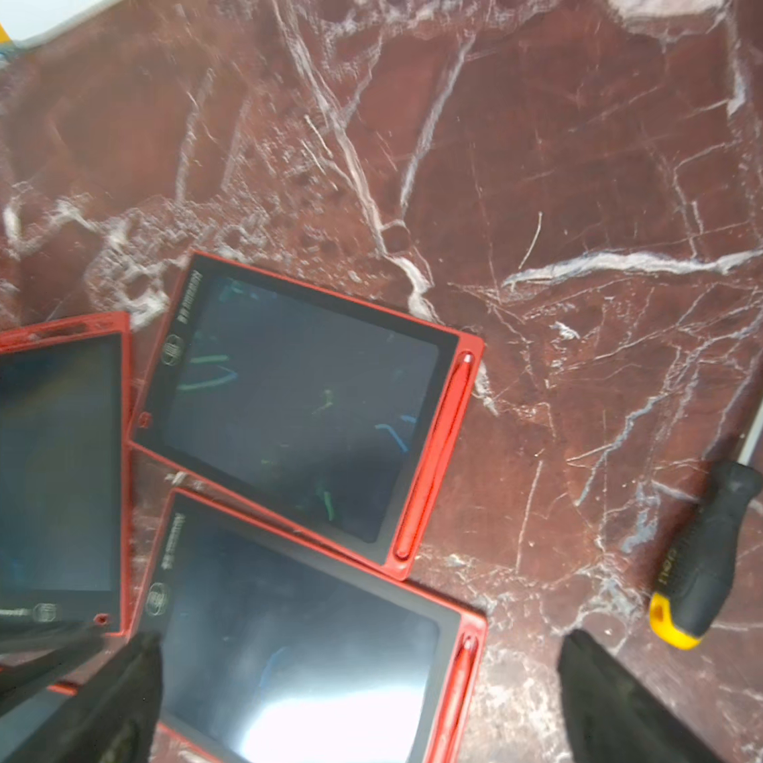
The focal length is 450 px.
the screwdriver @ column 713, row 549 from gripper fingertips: 205 mm
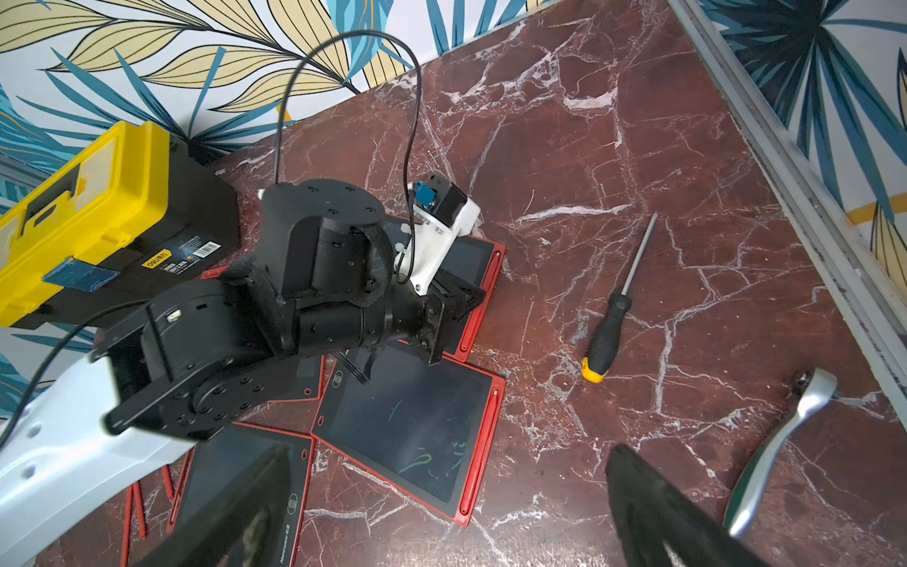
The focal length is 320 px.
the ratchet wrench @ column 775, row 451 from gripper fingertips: 316 mm
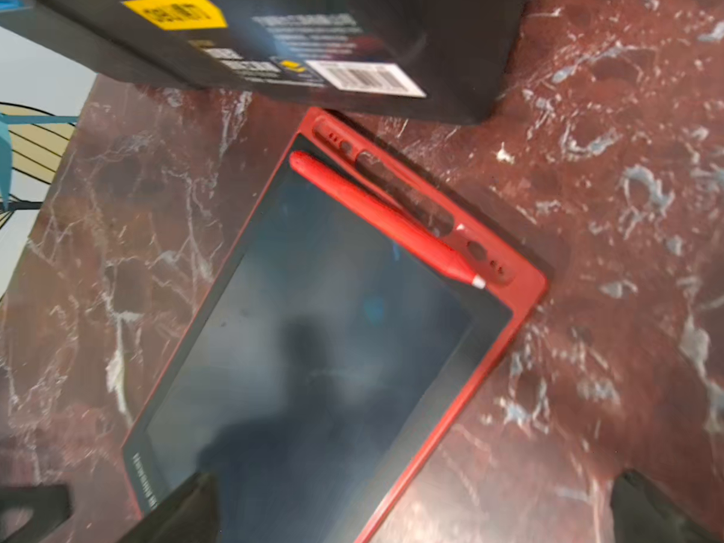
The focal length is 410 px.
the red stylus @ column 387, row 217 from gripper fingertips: 97 mm
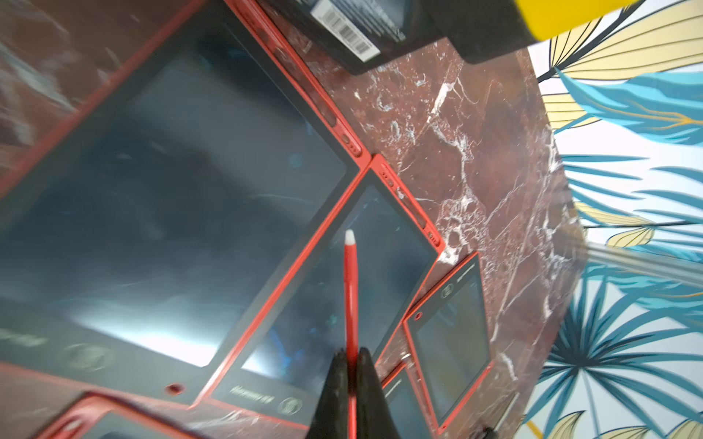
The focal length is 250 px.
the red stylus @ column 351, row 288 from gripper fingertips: 33 mm
